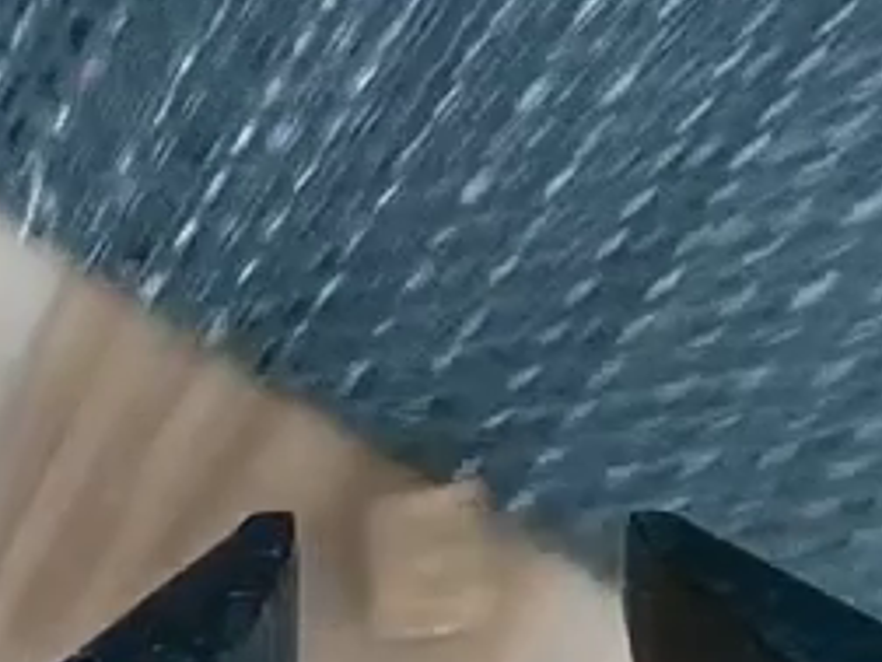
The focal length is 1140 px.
**How far should the jaws open to grab the small crumb seen at column 428, row 562, in inches?**
0.6 inches

**Depth of the small crumb seen at column 428, row 562 from the viewer, in inches?**
5.2 inches

